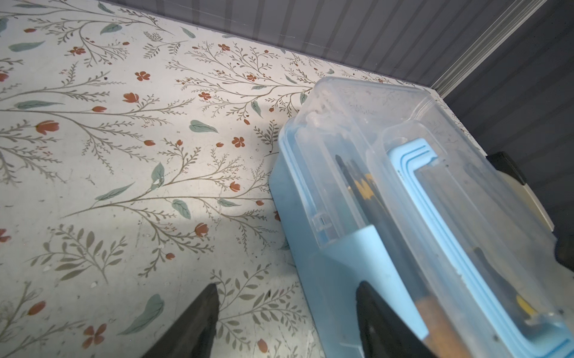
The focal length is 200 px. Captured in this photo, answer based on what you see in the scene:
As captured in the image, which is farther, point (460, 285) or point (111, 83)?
point (111, 83)

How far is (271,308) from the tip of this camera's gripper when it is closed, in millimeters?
95

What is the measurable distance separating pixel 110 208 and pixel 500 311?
0.26 metres

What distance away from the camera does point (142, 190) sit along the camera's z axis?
0.605ft

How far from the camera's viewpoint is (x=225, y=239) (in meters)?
0.19

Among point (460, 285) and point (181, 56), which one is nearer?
point (460, 285)

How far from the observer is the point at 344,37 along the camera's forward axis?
1.521ft

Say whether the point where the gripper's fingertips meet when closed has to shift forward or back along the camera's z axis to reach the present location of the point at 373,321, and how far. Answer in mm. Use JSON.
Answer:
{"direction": "back", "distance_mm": 18}

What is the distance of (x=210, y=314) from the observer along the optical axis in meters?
0.08

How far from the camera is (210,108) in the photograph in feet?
0.86

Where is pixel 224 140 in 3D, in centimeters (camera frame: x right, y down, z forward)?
(-7.6, -4.4, 24.5)

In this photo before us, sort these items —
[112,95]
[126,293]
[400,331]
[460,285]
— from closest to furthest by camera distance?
[400,331] → [460,285] → [126,293] → [112,95]

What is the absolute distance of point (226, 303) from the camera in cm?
16.3

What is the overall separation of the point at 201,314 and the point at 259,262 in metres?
0.12

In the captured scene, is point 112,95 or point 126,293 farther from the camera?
point 112,95

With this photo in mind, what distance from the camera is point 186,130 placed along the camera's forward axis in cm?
23.3

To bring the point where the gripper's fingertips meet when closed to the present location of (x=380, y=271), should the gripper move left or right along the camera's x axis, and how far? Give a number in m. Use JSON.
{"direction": "right", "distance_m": 0.048}

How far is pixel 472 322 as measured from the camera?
91 millimetres

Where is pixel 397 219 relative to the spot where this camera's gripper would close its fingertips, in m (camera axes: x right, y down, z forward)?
(0.063, -0.030, 0.019)

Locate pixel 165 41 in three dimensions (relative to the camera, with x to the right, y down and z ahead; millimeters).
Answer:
(-181, -191, 298)

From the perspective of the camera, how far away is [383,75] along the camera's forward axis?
0.52 meters

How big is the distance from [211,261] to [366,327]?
13.5 cm

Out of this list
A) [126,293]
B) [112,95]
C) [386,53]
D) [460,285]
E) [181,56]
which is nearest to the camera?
[460,285]

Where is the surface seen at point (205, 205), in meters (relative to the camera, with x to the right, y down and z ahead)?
(-0.080, 0.024, 0.197)

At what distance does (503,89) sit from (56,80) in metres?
0.87

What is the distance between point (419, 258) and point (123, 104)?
11.81 inches

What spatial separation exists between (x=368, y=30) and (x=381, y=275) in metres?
0.53
